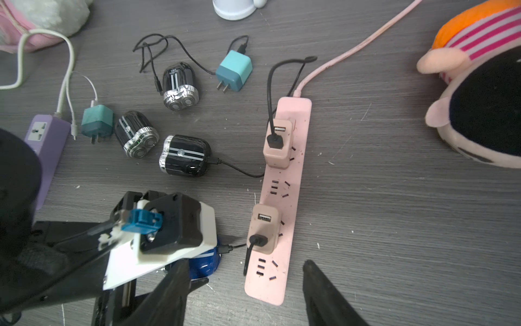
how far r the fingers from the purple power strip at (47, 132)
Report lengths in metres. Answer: 0.443 m.
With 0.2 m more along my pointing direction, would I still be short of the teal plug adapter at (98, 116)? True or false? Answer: True.
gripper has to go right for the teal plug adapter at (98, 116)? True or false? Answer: False.
